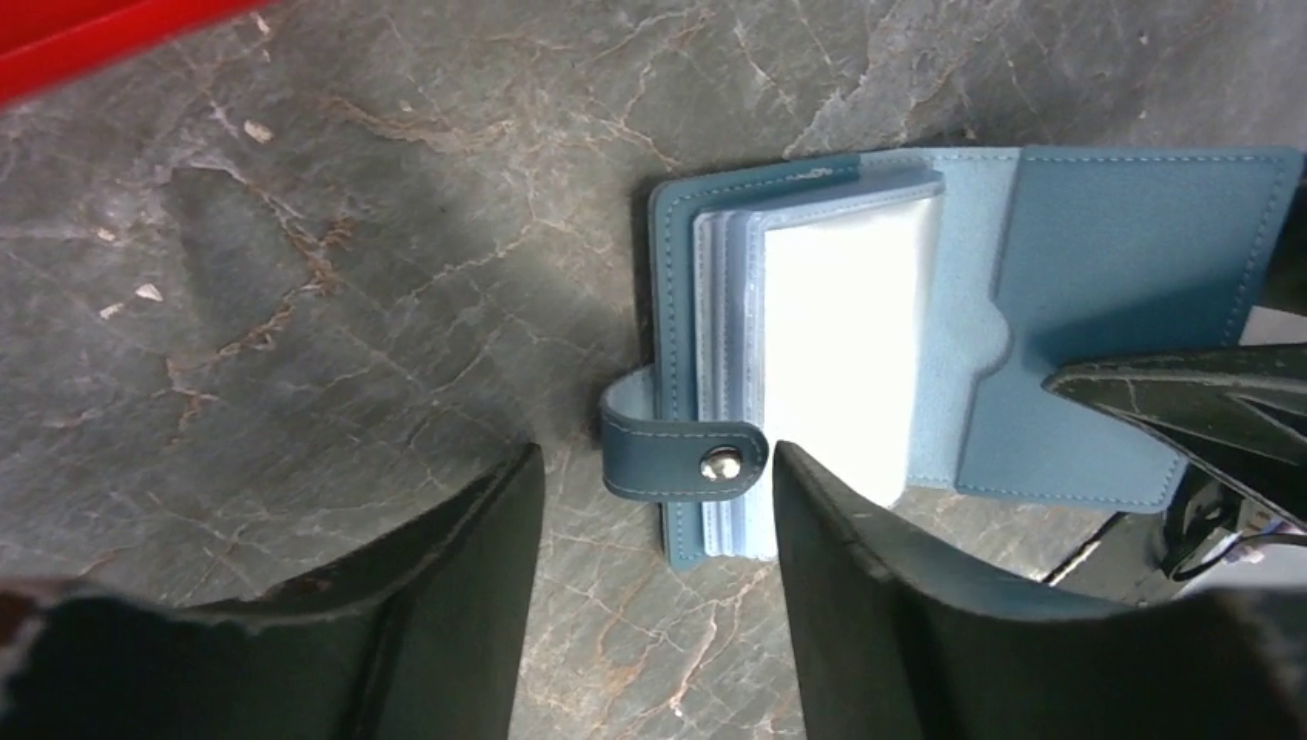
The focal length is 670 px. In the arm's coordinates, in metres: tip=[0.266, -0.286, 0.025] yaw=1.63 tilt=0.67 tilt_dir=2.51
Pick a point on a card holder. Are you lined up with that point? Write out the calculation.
Card holder: at (1101, 242)
Spot straight below the gripper: (655, 455)
Gap right in the picture ≈ 0.113 m
Gap up in the picture ≈ 0.041 m
Picture right, in the arm's axes = (cos(yaw), sin(yaw)) = (cos(1.63), sin(1.63)) = (-0.059, 0.998)
Picture up, in the arm's axes = (-sin(yaw), cos(yaw)) = (-0.998, -0.059)
Move = gap right × picture right + gap up × picture up = 0.113 × (-0.059, 0.998) + 0.041 × (-0.998, -0.059) = (-0.048, 0.110) m
New position = tip + move = (0.266, -0.286) + (-0.048, 0.110) = (0.218, -0.176) m
Length of the move = √((-0.048)² + 0.110²) = 0.120 m
Lined up (within 0.02 m)? 0.120 ≥ 0.02, so no
